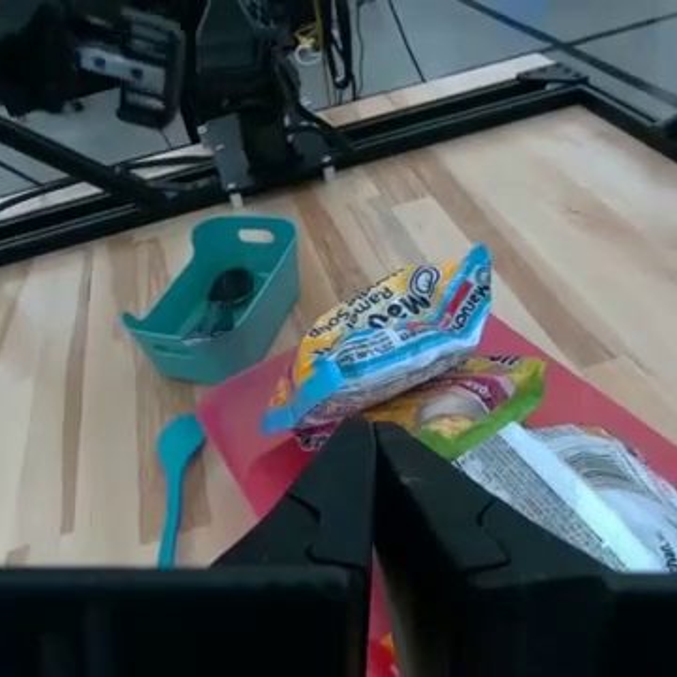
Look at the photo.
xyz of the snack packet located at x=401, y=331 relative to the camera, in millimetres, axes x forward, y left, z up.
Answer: (310, -43, 5)
